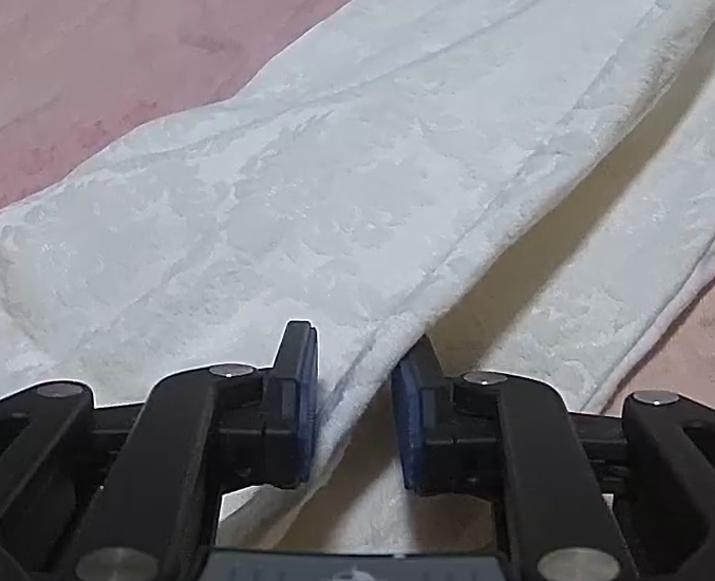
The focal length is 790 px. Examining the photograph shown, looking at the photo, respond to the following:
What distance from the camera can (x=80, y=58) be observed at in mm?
397

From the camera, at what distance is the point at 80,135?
314mm

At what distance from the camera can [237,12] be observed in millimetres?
368

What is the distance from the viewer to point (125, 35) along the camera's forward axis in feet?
1.32

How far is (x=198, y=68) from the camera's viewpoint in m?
0.33

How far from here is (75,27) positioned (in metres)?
0.45
